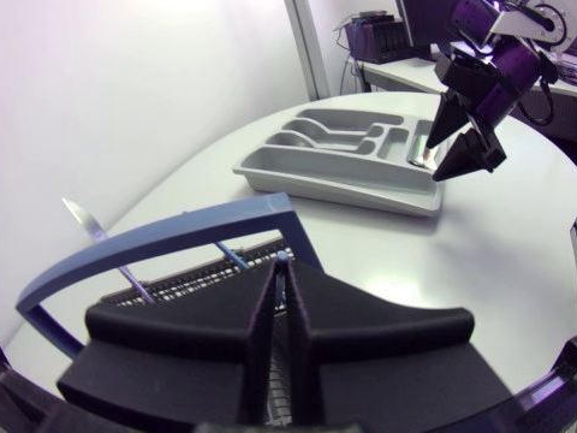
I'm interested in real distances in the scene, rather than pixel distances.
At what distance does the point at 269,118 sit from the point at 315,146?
0.330 metres

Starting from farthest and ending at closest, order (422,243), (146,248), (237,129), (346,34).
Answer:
(346,34) → (237,129) → (422,243) → (146,248)

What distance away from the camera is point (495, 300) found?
235 mm

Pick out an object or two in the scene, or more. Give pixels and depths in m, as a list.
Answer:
- blue handle (166, 244): 0.114 m

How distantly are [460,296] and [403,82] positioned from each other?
89.4 centimetres

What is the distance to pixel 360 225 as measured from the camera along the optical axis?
38.4 centimetres

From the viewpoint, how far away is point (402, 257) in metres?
0.322

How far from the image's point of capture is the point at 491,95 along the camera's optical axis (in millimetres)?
207

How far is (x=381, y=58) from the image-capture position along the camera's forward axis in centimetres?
103.5

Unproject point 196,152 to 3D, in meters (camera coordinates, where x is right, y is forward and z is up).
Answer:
(-0.275, 0.766, 0.190)

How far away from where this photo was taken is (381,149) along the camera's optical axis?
1.479ft

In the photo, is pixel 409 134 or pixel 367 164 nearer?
pixel 367 164

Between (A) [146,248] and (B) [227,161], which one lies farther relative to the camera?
(B) [227,161]

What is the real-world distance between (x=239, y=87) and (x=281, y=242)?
779mm

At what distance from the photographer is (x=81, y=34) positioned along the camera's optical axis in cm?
37.4

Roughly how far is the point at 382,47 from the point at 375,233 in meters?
1.056

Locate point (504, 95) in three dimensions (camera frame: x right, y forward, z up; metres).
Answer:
(0.228, 0.197, 0.120)

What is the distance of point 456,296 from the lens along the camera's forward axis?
26.0 centimetres
